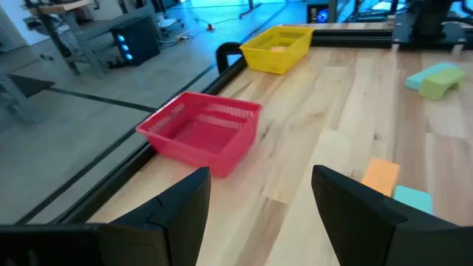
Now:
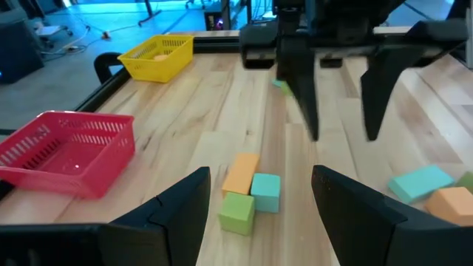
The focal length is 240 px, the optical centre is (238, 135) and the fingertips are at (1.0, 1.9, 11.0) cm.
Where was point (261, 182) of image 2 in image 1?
[406, 197]
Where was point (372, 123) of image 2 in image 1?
out of view
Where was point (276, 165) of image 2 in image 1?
[414, 180]
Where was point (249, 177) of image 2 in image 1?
[390, 188]
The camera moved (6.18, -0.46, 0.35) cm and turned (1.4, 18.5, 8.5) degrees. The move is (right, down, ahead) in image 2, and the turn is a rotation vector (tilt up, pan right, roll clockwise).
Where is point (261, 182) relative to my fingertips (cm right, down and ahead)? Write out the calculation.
Same point in image 1: (406, 197)
Lens distortion: small
Corrected for the turn = (406, 197) rotated by (-1.4, -18.5, -8.5) degrees = (316, 177)
Parallax in x = 316 − 261 = 55 px
Pixels from centre = 316 − 238 = 78 px
Depth = (focal length × move right − pixels from centre × move ahead) / parallax = (240 × 6.18 − 78 × 0.35) / 55 = (1483.2 − 27.3) / 55 = 1455.9 / 55 = 26.5 cm
Right of the camera = (x − centre x) × depth / focal length = (261 − 238) × 26.5 / 240 = 2.5 cm
Down from the camera = (y − centre y) × depth / focal length = (182 − 135) × 26.5 / 240 = 5.2 cm
Offset = (right, down, depth) − fingertips = (2.5, 5.2, 26.5) − (1.0, 1.9, 11.0) = (1.5, 3.3, 15.5) cm
Is that point where the fingertips would close? no
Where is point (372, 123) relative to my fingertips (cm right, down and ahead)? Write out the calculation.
Same point in image 1: out of view, so can't triangulate
Depth ≈ 20.1 cm
Right of the camera = (x − centre x) × depth / focal length = (372 − 238) × 20.1 / 240 = 11.2 cm
Down from the camera = (y − centre y) × depth / focal length = (123 − 135) × 20.1 / 240 = -1.0 cm
Offset = (right, down, depth) − fingertips = (11.2, -1.0, 20.1) − (1.0, 1.9, 11.0) = (10.2, -2.9, 9.1) cm
Is that point where the fingertips would close? no
